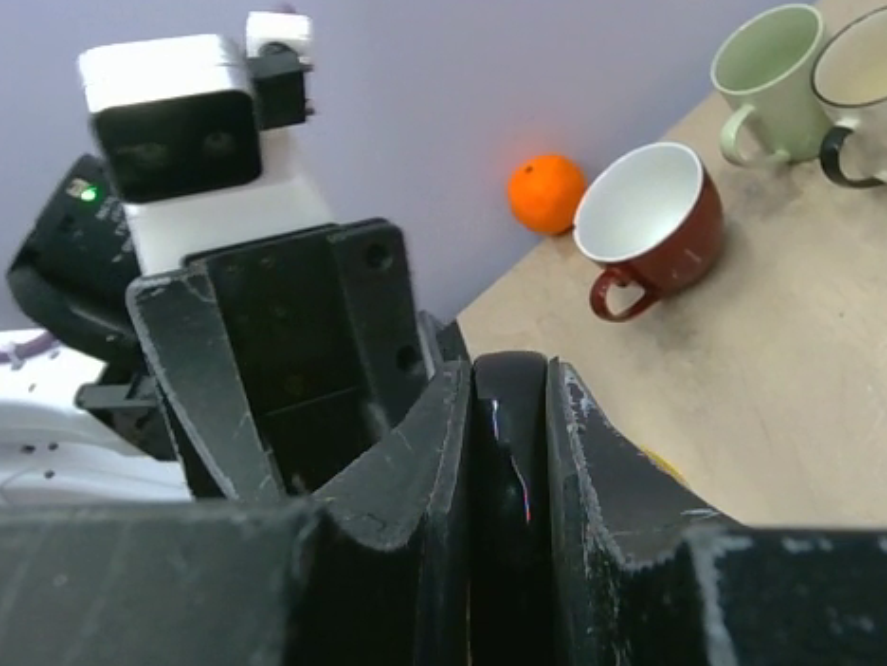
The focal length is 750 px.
> Hey, how wide's the red mug, in centimetres? Reply in plain English.
Probably around 11 cm.
> Which lies at a shorter distance from the camera: the red mug or the black handle at (831, 148)? Reply in plain English.
The black handle, by the look of it.
> distance the red mug at (649, 215) and the black handle at (831, 148)
(in centimetres) Reply in plain English.
My estimate is 17 cm.
